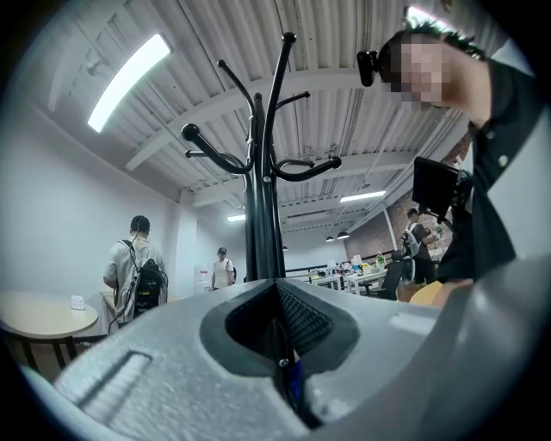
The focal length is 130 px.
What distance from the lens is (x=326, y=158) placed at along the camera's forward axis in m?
2.342

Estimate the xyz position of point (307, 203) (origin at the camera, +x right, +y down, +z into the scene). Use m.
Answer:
(1.040, -0.439, 3.966)

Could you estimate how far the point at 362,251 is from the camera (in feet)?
13.296

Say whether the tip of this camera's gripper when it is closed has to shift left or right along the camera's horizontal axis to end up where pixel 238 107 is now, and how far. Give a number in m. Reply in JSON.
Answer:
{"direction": "left", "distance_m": 0.387}

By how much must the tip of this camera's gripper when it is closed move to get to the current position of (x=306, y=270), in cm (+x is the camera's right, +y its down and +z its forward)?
(104.5, 172.4, 397.5)

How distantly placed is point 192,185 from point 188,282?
2.174m

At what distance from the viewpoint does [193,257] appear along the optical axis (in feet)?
8.603

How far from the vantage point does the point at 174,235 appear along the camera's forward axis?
2342mm

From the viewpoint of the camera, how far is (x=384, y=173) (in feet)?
8.488

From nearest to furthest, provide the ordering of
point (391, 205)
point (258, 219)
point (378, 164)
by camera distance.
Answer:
1. point (258, 219)
2. point (378, 164)
3. point (391, 205)

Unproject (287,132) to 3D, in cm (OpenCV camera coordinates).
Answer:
(20.4, -129.4, 175.0)

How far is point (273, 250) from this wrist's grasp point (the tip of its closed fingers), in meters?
0.050

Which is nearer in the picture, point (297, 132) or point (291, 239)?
point (297, 132)

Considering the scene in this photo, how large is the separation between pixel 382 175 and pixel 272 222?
386.4 centimetres

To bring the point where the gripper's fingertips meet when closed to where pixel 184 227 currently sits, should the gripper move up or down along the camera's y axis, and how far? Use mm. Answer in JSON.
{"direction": "down", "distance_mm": 171}

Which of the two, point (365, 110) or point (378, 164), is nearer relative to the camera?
point (365, 110)

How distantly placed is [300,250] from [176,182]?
4.079 meters

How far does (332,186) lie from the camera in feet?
10.628

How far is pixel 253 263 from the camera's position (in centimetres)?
15.4

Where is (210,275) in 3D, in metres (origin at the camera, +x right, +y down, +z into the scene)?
(-1.656, 1.493, 3.007)

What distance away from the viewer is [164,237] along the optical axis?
7.214 feet

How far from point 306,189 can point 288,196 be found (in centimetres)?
54.5

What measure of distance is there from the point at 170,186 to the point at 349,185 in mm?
4421

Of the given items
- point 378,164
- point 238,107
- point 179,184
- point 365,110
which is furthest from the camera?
point 179,184

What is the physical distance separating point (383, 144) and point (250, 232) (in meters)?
2.776

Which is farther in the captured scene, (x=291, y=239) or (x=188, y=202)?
(x=291, y=239)

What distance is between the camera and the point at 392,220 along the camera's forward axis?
3.354 m
